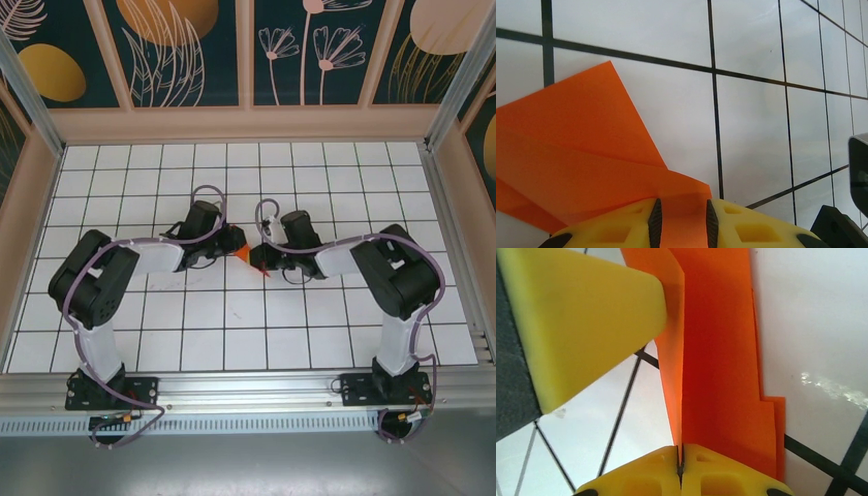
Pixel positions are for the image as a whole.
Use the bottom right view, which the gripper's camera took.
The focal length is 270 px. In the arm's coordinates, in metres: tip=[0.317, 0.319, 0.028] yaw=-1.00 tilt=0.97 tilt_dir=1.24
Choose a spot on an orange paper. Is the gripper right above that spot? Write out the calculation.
Orange paper: at (713, 325)
Where the gripper would land: (711, 456)
Offset right in the image ≈ 0.008 m
Offset up in the image ≈ 0.051 m
Image right, in the arm's axes = (cos(yaw), sin(yaw)) = (cos(-1.00), sin(-1.00)) = (0.540, -0.841)
Image up, in the arm's axes = (-sin(yaw), cos(yaw)) = (0.841, 0.540)
Move = offset right * image right + offset up * image up = 0.008 * (0.540, -0.841) + 0.051 * (0.841, 0.540) = (0.047, 0.021) m
Target = tip + move = (0.317, 0.319) + (0.047, 0.021) = (0.364, 0.340) m
Length of the move = sqrt(0.047^2 + 0.021^2) = 0.051 m
Lined up (within 0.02 m)? 0.051 >= 0.02, so no
